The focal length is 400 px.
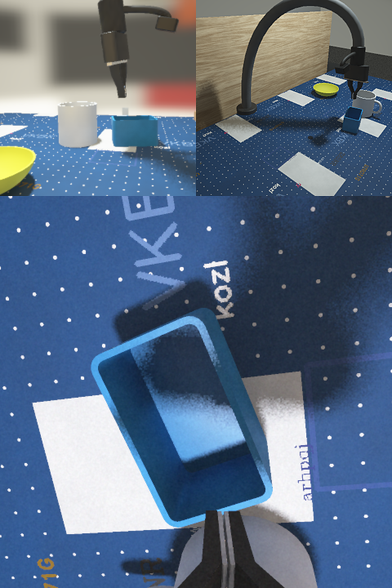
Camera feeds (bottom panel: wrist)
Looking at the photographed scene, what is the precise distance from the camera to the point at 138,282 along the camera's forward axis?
0.753ft

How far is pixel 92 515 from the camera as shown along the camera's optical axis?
10.89 inches

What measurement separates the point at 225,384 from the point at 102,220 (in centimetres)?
12.3

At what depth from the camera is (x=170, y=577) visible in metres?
0.282

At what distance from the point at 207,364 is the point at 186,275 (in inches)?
2.05

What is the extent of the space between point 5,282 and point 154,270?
93 mm

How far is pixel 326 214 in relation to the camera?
208mm

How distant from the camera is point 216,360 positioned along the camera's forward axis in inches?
7.00

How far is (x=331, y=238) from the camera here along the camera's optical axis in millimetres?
211

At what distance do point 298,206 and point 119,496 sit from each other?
20.8 cm

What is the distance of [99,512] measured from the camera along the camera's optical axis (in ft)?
0.902

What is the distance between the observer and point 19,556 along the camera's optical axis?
0.295 meters

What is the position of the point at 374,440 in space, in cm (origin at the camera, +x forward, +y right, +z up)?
(23.7, 10.6, -2.8)

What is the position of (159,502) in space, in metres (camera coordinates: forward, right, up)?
(0.201, -0.019, -0.056)

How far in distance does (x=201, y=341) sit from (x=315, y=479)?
111 mm

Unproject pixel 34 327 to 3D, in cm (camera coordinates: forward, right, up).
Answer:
(24.5, -10.0, 4.0)

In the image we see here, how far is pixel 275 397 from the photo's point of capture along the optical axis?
238 millimetres

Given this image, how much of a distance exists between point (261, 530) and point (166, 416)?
0.092 meters
